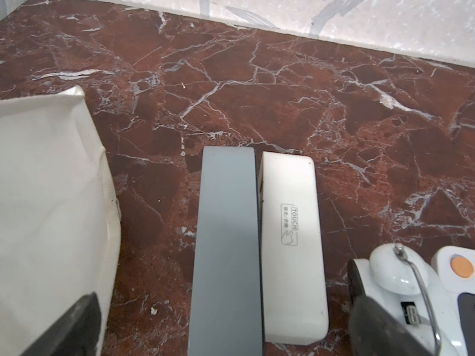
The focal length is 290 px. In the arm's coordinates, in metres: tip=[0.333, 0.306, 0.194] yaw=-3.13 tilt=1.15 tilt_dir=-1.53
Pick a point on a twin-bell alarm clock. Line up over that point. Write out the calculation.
Twin-bell alarm clock: pixel (466, 303)
Spot straight below the gripper: (234, 344)
Gap right in the image ≈ 0.173 m
Gap up in the image ≈ 0.033 m
Image right, in the arm's axes = (cos(yaw), sin(yaw)) = (cos(-3.13), sin(-3.13)) = (-1.000, -0.012)
Image up, in the arm's axes = (-sin(yaw), cos(yaw)) = (0.012, -1.000)
Move = gap right · image right + gap up · image up = 0.173 · (-1.000, -0.012) + 0.033 · (0.012, -1.000) = (-0.173, -0.035) m
Goal = tip + move = (0.333, 0.306) + (-0.173, -0.035) = (0.160, 0.271) m
Length of the move = √((-0.173)² + (-0.035)²) = 0.177 m
Lined up to begin with (within 0.02 m)? 0.177 ≥ 0.02, so no
